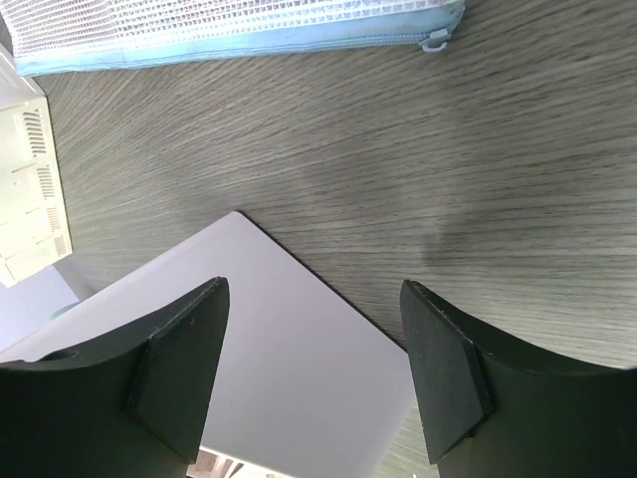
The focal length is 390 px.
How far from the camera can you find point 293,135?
0.553ft

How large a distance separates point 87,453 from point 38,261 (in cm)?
56.1

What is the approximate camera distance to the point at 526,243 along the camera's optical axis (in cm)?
12.9

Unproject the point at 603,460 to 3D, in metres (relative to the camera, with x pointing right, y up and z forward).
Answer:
(0.036, -0.028, 0.049)

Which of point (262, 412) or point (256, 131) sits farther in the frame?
point (256, 131)

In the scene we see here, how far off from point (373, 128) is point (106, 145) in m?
0.240

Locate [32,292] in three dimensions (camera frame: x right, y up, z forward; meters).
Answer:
(-0.548, -0.102, 0.734)

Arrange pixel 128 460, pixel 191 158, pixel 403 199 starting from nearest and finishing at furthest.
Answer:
pixel 128 460
pixel 403 199
pixel 191 158

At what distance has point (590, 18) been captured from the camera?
3.52 inches

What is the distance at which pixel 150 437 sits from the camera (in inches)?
3.25

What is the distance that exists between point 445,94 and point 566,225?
0.055 m

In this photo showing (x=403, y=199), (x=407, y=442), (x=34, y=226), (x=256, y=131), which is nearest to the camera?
(x=403, y=199)

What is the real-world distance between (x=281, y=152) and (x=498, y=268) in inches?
4.07

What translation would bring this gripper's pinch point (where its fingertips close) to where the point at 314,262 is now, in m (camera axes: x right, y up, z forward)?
(0.000, 0.005, 0.059)

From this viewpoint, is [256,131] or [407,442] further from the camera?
[407,442]

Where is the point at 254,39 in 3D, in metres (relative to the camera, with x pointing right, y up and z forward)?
(-0.025, 0.076, 0.148)

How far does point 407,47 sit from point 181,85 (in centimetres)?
12.7

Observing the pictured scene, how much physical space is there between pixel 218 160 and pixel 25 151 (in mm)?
247

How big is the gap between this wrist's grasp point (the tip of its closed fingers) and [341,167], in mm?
50

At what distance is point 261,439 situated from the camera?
15.3cm

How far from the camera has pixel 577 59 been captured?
3.73 inches

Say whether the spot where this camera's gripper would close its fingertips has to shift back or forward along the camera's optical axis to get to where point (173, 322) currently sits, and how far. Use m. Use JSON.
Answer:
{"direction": "back", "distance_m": 0.053}

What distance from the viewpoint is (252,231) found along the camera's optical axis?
21.7 centimetres

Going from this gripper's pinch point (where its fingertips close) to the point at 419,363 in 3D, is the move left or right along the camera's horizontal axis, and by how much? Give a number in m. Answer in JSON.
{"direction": "right", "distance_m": 0.034}

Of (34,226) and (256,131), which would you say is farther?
(34,226)

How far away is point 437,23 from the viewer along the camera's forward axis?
0.338 feet

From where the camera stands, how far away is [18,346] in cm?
15.1
